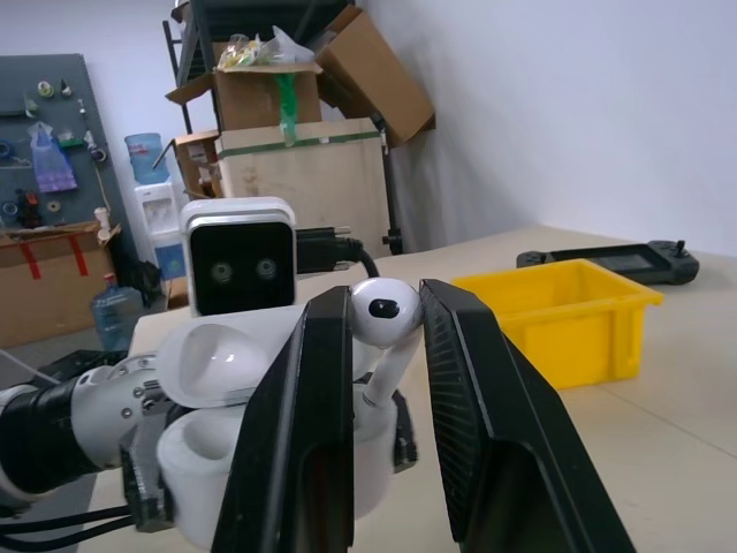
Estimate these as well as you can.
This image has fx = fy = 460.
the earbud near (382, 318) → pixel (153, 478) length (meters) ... 0.069
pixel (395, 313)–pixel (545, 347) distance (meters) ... 0.316
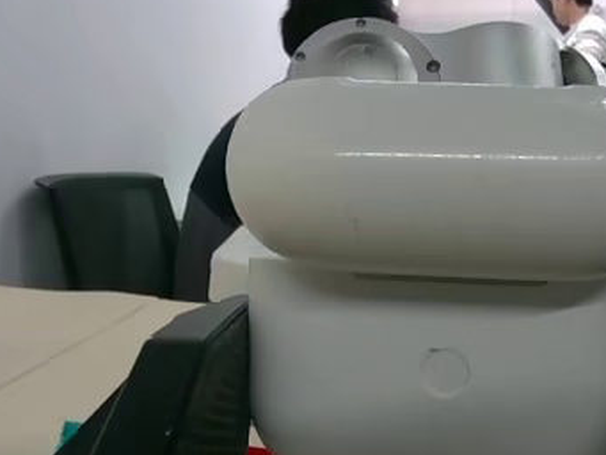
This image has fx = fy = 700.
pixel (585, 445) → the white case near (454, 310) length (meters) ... 0.023
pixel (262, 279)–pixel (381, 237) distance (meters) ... 0.019
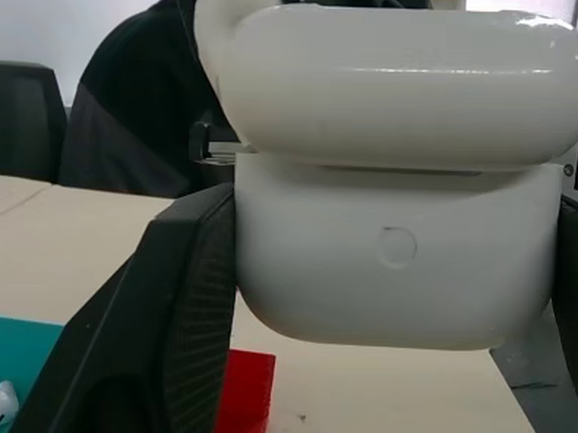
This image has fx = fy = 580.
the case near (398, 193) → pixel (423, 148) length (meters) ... 0.010
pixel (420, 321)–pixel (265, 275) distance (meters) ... 0.024
